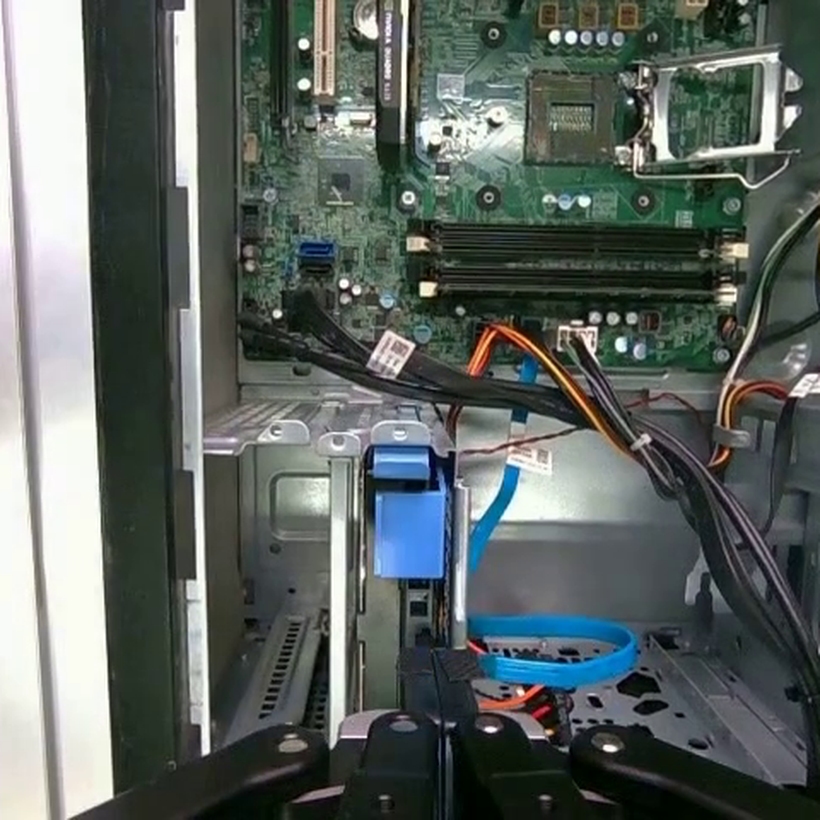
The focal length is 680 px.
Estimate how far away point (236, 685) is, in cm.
29.0
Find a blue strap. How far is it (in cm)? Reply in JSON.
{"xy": [509, 670], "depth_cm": 20.3}
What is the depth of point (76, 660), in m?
0.19
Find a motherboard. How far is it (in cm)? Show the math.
Location: (438, 180)
Edge pixels: (241, 180), (742, 185)
Size in pixels = √((742 - 241)² + (185 - 180)²) = 501 px
True size ≈ 24.3 cm
Distance from the camera = focal length × true size / size in pixels = 680 × 24.3 / 501 = 33.0 cm
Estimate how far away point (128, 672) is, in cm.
19.1
